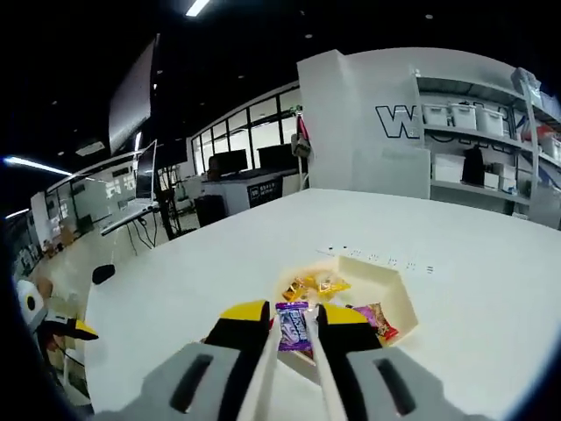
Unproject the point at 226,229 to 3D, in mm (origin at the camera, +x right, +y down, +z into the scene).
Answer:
(-222, 35, 605)

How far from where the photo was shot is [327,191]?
992mm

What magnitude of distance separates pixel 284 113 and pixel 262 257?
347.4cm

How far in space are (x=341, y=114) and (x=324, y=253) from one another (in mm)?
2256

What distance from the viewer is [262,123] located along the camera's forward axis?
3.544m

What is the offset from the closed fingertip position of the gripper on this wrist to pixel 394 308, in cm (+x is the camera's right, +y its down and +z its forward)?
(13.6, 7.2, 8.4)

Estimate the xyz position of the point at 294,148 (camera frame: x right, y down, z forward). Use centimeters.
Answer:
(4.8, -97.1, 240.9)

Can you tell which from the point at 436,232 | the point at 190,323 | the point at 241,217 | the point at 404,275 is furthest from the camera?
the point at 241,217

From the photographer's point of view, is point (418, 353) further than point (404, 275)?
No

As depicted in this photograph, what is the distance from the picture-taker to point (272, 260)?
40.1 cm

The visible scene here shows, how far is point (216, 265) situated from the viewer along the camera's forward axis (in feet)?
1.287

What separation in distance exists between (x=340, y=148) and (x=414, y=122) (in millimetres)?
1072

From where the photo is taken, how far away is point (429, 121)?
1.231 meters

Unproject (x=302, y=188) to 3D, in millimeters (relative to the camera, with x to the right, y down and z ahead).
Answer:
(164, -449, 2633)

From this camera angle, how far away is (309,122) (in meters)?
2.319

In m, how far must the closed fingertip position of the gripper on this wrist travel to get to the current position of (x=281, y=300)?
0.148

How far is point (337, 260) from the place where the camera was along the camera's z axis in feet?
1.057

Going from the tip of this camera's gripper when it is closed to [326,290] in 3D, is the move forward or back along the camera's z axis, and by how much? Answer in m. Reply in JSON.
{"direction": "forward", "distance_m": 0.121}

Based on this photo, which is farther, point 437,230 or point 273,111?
point 273,111

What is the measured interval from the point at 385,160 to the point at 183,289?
0.998 metres

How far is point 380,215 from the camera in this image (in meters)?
0.584

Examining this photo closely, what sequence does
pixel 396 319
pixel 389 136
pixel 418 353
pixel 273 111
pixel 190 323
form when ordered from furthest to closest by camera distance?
1. pixel 273 111
2. pixel 389 136
3. pixel 190 323
4. pixel 396 319
5. pixel 418 353

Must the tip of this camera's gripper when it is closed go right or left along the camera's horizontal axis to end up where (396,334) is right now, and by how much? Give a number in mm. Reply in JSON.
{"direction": "right", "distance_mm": 116}

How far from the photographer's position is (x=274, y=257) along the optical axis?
0.409 meters

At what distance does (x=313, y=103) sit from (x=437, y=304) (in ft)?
8.645

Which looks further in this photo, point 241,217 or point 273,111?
point 273,111

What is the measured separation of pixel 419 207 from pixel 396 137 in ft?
5.958
